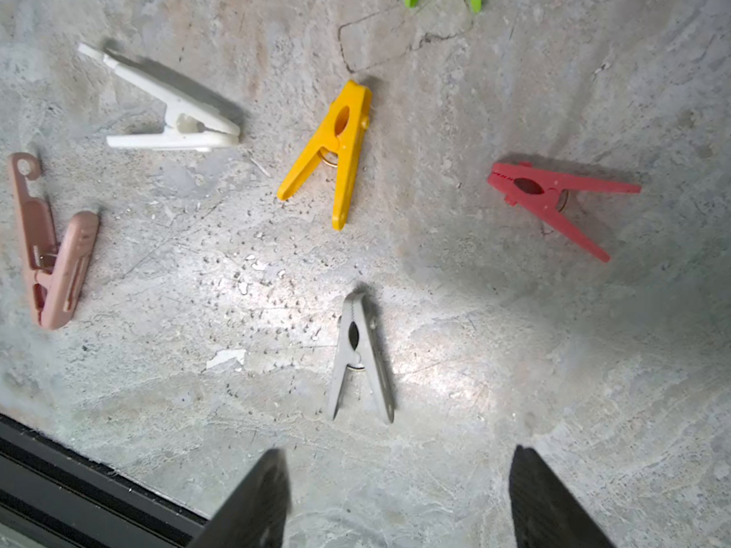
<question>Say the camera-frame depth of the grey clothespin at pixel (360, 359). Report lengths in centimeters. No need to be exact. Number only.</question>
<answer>18</answer>
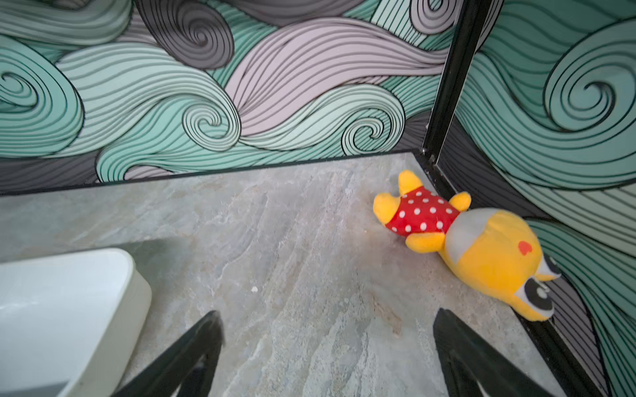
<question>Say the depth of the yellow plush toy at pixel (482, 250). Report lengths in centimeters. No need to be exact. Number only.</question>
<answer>24</answer>
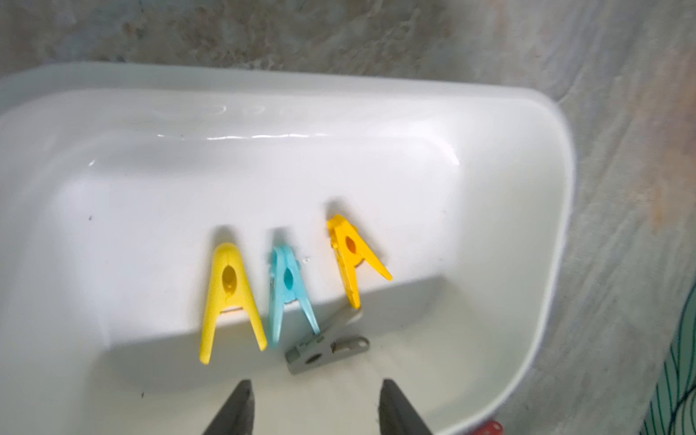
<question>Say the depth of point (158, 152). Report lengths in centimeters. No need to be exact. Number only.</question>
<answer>13</answer>
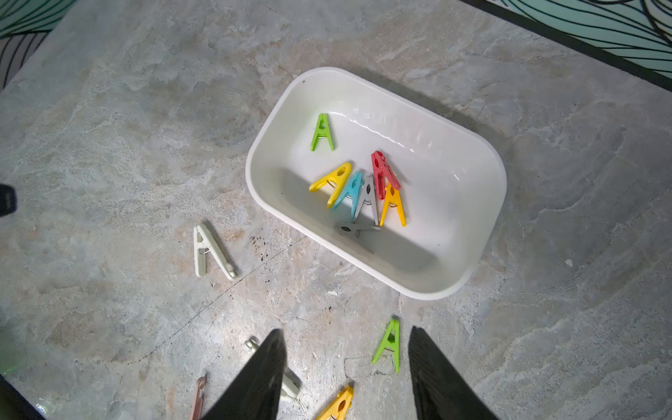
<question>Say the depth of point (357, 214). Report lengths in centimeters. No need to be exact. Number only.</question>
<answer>29</answer>
